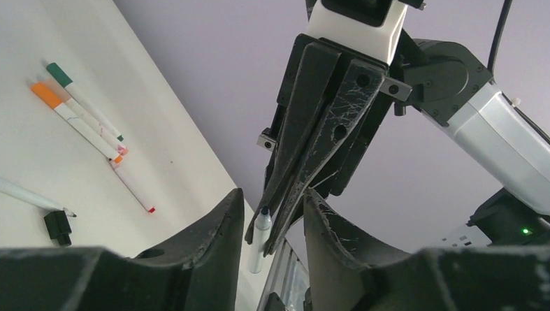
1. How far away does the spot at 281,161 sit from the point where this was shot? Use metres.
0.18 m
2. Between the spot at 22,200 and the spot at 281,101, which is further from where the shot was taken?
the spot at 22,200
3. What depth would a depth sensor at the camera report for the spot at 53,160? Use metres.
0.31 m
4. camera to the spot at 93,44 longer than camera to the spot at 412,55? True or false?
true
5. what is distance between the spot at 93,44 and the spot at 412,55
Use metres.
0.49 m
6. I want to know how far the spot at 478,272 is from the camera. Use metres.
0.03 m
